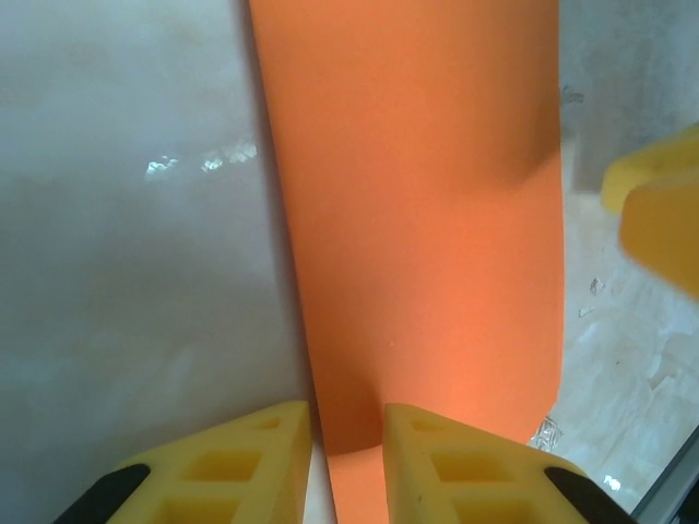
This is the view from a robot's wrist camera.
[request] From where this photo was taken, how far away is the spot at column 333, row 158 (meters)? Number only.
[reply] 0.086
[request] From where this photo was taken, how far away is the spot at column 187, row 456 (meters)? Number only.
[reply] 0.067
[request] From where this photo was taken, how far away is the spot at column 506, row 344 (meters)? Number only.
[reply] 0.130
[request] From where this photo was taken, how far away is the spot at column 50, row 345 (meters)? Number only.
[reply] 0.066
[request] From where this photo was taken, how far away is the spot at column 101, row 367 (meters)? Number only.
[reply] 0.071
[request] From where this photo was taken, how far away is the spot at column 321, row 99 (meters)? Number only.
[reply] 0.082
